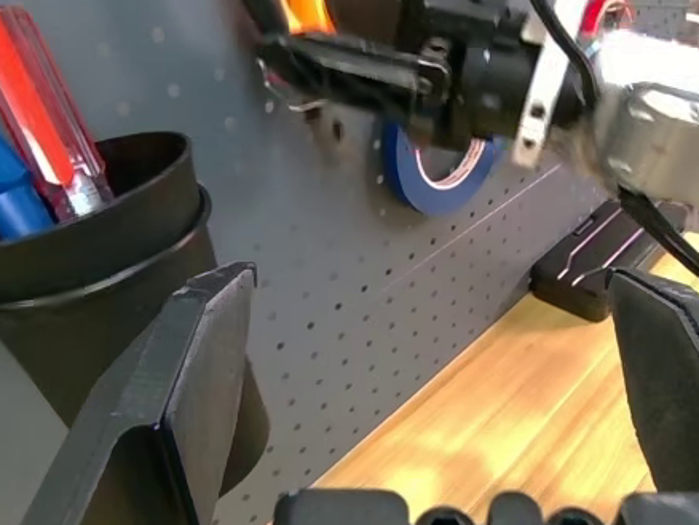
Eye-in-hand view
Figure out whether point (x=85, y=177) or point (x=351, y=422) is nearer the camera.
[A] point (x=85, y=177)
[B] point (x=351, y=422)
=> [A]
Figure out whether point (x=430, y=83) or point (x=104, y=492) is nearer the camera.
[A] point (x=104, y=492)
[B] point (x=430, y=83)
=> [A]
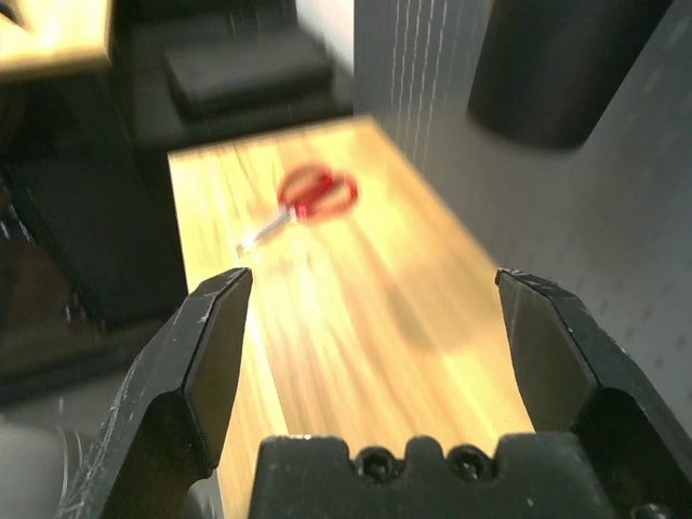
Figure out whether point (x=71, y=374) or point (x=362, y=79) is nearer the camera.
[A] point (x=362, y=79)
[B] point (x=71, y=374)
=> [A]
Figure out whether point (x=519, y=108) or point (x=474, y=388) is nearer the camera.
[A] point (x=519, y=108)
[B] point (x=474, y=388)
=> [A]
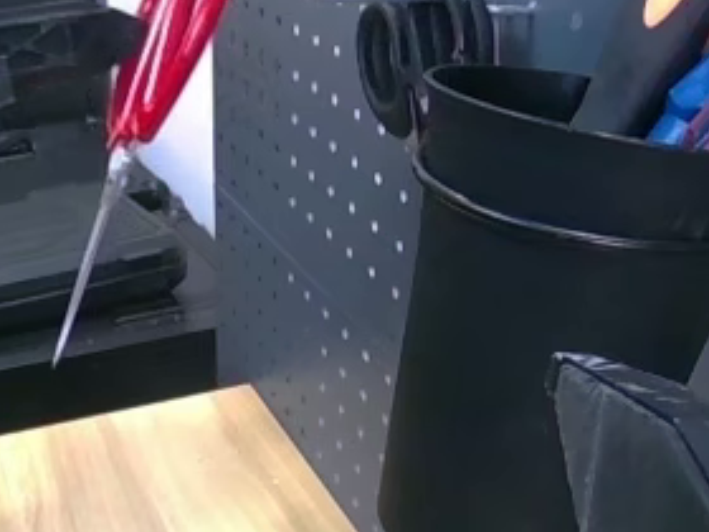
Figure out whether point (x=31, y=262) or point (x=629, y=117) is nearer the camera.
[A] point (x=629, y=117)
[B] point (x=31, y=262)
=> [A]
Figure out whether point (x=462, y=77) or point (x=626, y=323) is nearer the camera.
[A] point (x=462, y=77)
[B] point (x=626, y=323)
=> [B]
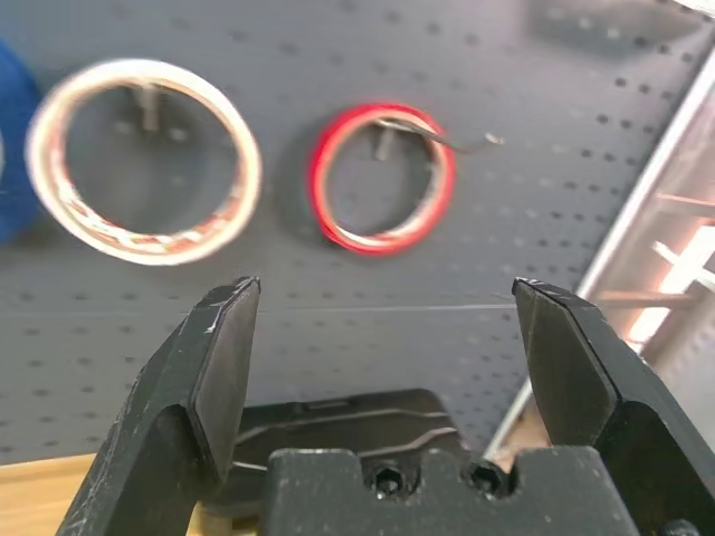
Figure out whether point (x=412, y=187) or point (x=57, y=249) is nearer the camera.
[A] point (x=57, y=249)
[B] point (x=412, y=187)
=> [A]
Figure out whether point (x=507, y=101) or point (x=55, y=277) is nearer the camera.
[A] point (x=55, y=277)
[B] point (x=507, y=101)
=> [A]
